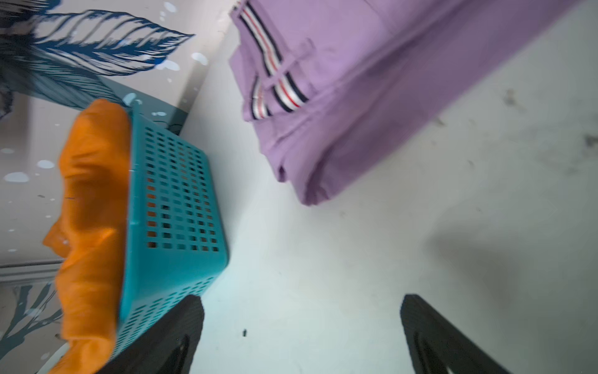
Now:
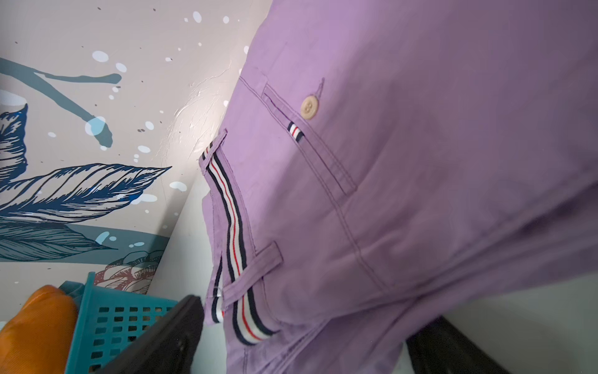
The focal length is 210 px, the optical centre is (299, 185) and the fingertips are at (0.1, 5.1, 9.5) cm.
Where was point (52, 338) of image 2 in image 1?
[118, 130]
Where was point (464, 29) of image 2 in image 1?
out of view
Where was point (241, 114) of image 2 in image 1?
out of view
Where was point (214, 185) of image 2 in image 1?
[246, 33]
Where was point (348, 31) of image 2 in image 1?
out of view
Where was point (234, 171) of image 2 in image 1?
[267, 12]
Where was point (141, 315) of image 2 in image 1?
[176, 145]
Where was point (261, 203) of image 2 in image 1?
[295, 19]
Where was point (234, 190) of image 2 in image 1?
[267, 27]
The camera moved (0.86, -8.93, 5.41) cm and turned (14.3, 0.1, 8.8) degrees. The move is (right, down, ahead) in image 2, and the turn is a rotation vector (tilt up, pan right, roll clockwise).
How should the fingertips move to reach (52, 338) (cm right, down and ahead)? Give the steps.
Same point in image 1: (118, 130)
Lens distortion: small, but non-square pixels can throw off triangulation
Depth by eye: about 17.6 cm
Right of the camera: about -20.8 cm
Down from the camera: about 12.0 cm
From the fingertips = (right, down, depth) - fingertips = (-20.8, 12.0, 17.6) - (0.1, 5.1, 9.5) = (-20.9, 6.9, 8.1) cm
Between the fingers? no
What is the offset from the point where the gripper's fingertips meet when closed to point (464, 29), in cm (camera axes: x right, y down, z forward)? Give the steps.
Same point in image 1: out of view, so can't triangulate
Depth by eye: about 7.7 cm
Right of the camera: about 6.1 cm
Down from the camera: about -5.3 cm
From the fingertips = (right, down, depth) - fingertips = (6.1, -5.3, 7.7) - (0.1, 5.1, 9.5) = (6.0, -10.4, -1.8) cm
Between the fingers? no
